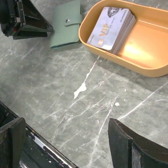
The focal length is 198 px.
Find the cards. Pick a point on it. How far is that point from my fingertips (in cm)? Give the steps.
Where the fingertips would meet: at (66, 124), depth ≈ 14.9 cm
Cards: at (114, 23), depth ≈ 36.5 cm
Forward = object depth - fingertip depth = 36.5 - 14.9 = 21.6 cm
Right of the fingertips ≈ 8.1 cm
Down from the fingertips ≈ -16.0 cm
Distance = sqrt(forward^2 + right^2 + down^2) = sqrt(21.6^2 + 8.1^2 + (-16.0)^2) = 28.1 cm
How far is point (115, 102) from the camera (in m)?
0.355
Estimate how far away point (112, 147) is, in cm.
13.3
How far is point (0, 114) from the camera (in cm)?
46.9
